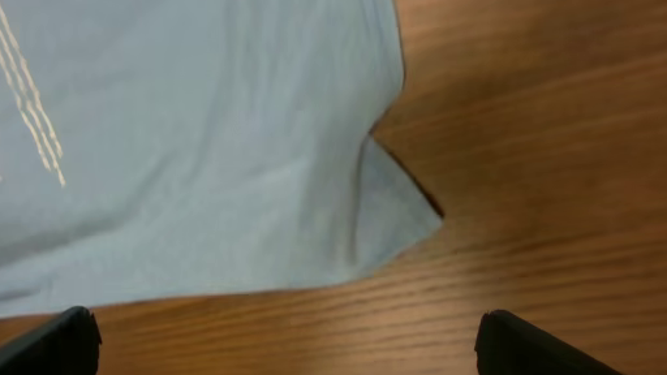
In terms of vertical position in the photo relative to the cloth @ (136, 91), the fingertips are further down.
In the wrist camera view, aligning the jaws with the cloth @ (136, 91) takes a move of 99 millimetres left and 8 millimetres up.
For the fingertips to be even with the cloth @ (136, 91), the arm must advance 198 millimetres.
